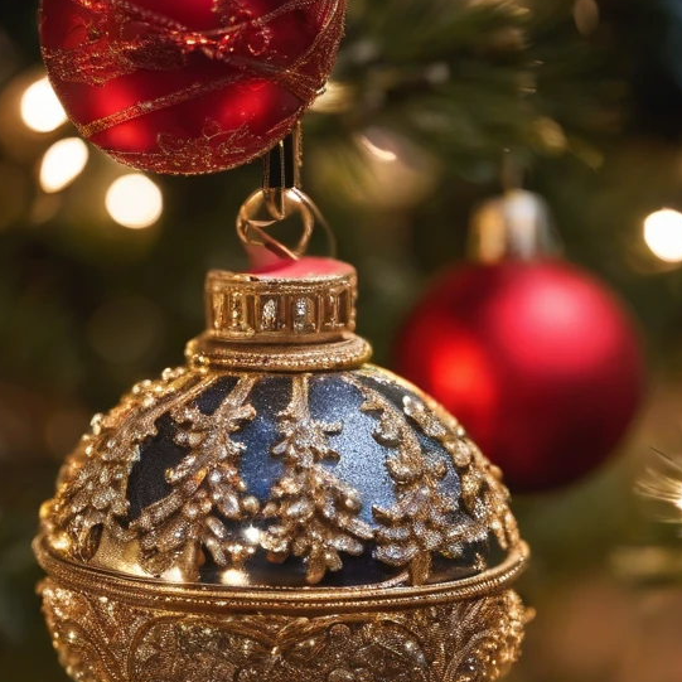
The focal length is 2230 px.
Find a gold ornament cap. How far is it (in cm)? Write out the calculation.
Location: (281, 317)
Endpoints: (189, 344), (354, 310)
Apparent size = √((354 − 189)² + (344 − 310)²) = 168 px
Real size ≈ 2.8 cm
Distance = focal length × real size ÷ apparent size = 2230 × 2.8 ÷ 168 = 37.2 cm
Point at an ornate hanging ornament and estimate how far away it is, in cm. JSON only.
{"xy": [281, 566], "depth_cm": 35.1}
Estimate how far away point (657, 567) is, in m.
0.47
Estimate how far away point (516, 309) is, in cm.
43.3
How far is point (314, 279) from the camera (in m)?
0.37
